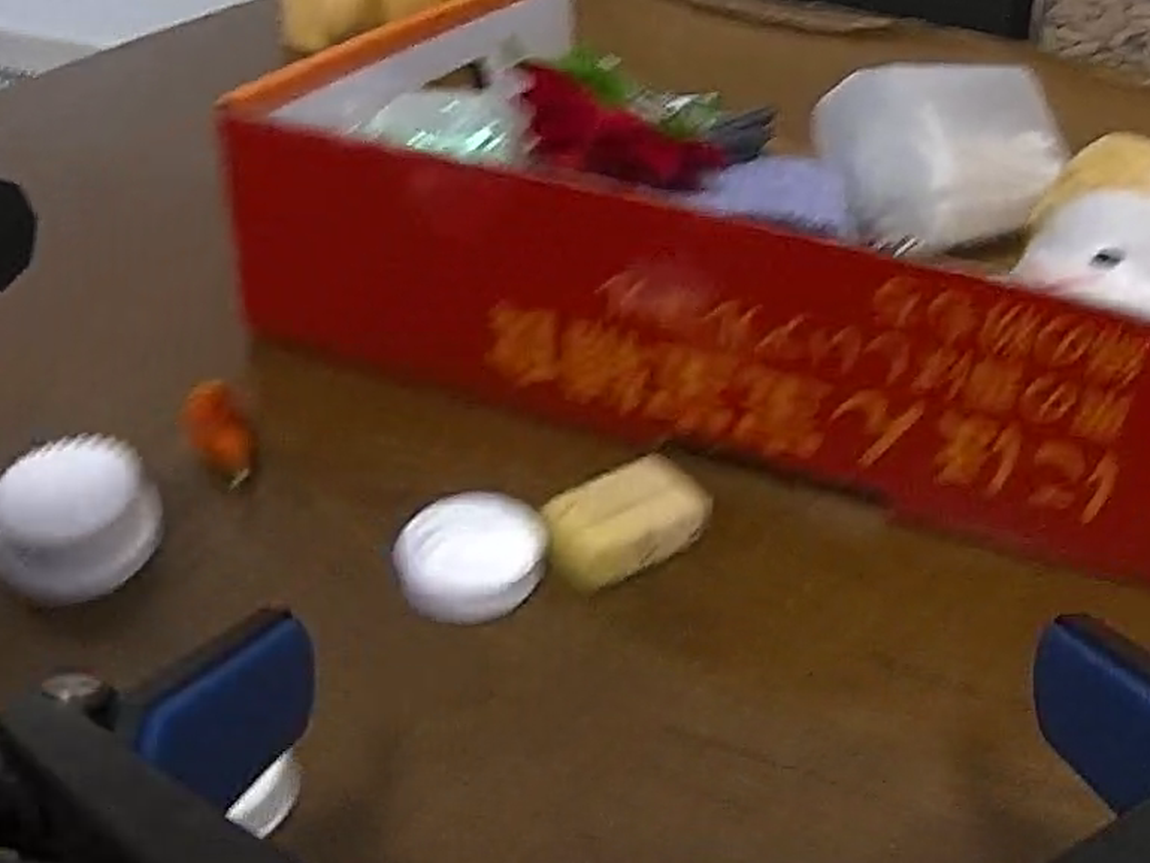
Query: With a barrier placed midway between the yellow plush toy and the white cap seen at (x=463, y=557), which side of it in the image, left or right, would the arm reach to grab the yellow plush toy?
Result: right
Query: If the white cap seen at (x=463, y=557) and the yellow plush toy traded places in a tray, with the yellow plush toy moving to where the white cap seen at (x=463, y=557) is, which way in the image would the yellow plush toy move, right or left?
Result: left
